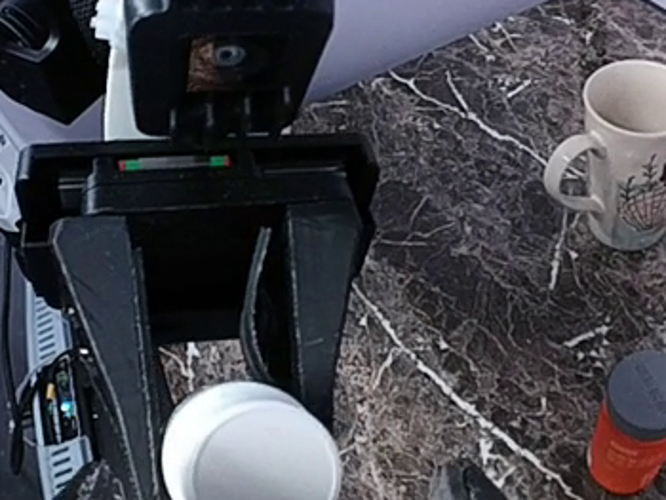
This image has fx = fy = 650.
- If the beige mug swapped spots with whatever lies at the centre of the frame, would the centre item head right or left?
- right
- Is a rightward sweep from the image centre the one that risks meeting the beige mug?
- yes
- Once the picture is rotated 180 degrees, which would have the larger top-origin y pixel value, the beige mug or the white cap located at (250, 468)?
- the beige mug
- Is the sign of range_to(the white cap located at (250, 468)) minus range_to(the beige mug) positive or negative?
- negative
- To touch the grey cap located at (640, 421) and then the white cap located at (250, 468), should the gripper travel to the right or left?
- left
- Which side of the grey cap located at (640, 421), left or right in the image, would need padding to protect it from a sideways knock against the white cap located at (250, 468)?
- left
